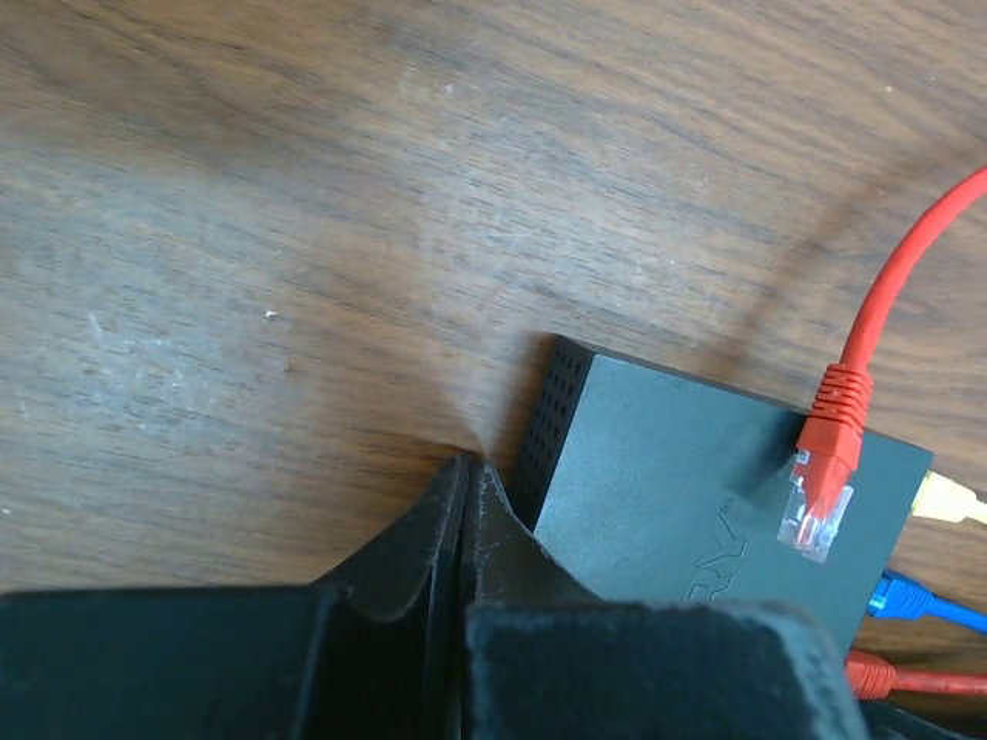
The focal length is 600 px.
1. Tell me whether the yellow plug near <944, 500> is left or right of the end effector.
right
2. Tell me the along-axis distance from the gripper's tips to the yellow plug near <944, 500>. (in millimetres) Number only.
9
